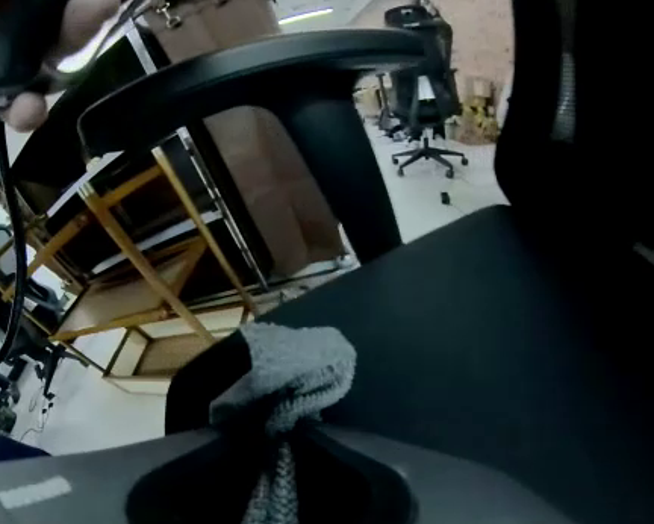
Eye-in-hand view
Operator: Distance from pixel 150,174 to pixel 153,285, in millimetres?
Robot: 253 mm
Operator: Of pixel 159,170 and pixel 286,433, which one is farther from the camera?
Robot: pixel 159,170
Operator: Would pixel 436,115 be more than 700 mm from the camera in this shot?
Robot: yes
Operator: Quick check: how far is pixel 436,115 from pixel 159,170, in millimetres?
Robot: 1826 mm
Operator: What distance separates pixel 150,174 from the camera, in millimetres?
Robot: 396 mm
Operator: Taking pixel 153,285 as the closer one, how much farther is pixel 212,315, in millimetres?
Robot: 422 mm
Operator: Checking: how far is pixel 150,303 from my camera right now, in millimetres?
Robot: 372 mm
Operator: Between pixel 286,433 and pixel 150,303, what's the distance, in millimetres?
Robot: 446 mm
